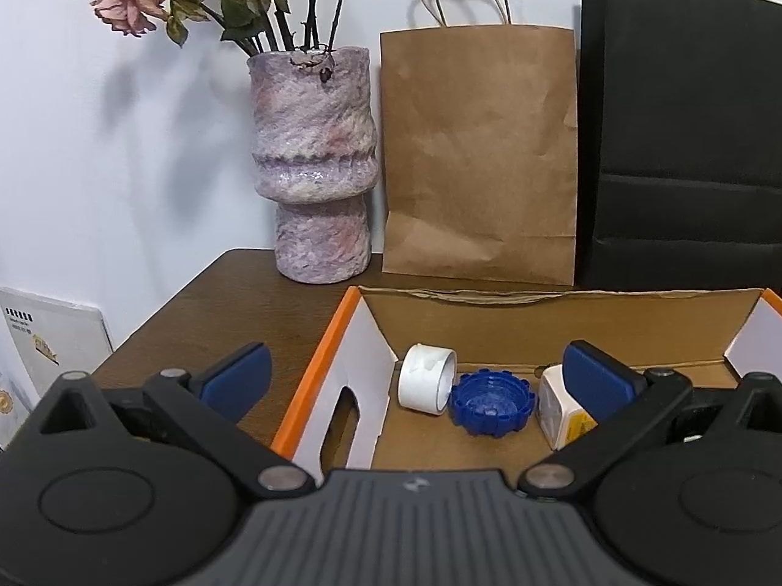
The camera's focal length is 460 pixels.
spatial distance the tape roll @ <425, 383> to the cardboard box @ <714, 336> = 9.2 inches
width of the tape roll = 1.4 inches
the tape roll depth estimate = 10.7 inches
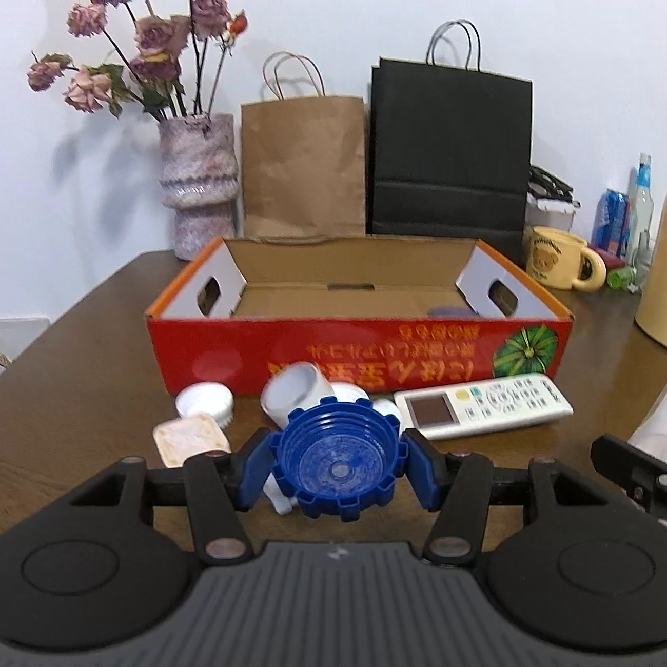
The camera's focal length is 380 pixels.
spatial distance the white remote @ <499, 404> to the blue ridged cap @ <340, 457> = 6.2 inches
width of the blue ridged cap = 1.9 inches
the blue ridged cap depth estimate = 5.6 inches
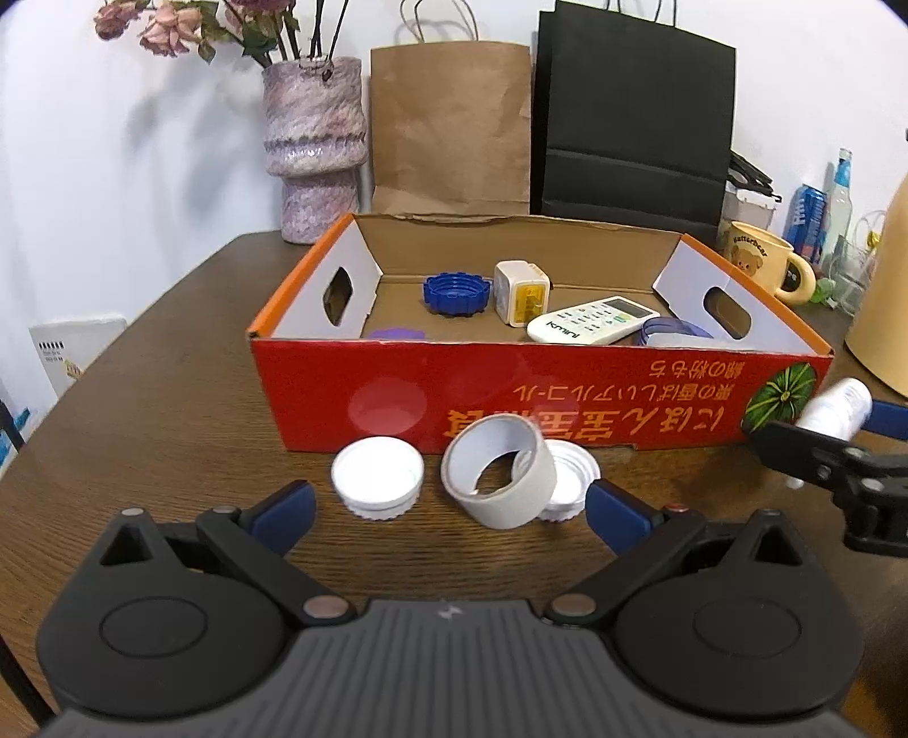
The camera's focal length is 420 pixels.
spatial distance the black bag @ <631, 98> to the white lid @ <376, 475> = 19.2 inches
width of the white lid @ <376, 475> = 1.6 inches
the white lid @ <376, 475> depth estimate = 7.1 inches
